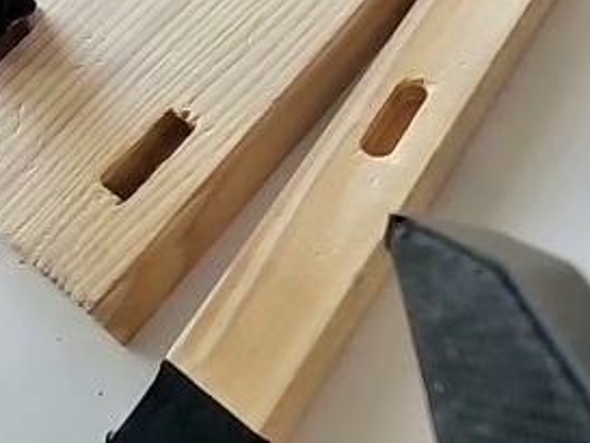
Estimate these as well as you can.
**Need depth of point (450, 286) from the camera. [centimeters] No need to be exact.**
8 cm

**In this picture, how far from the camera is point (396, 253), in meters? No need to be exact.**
0.10 m

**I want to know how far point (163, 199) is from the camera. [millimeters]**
177 mm

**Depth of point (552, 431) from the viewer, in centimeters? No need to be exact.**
6 cm

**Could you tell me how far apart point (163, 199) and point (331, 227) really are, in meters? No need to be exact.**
0.05 m

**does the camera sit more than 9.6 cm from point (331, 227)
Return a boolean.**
True

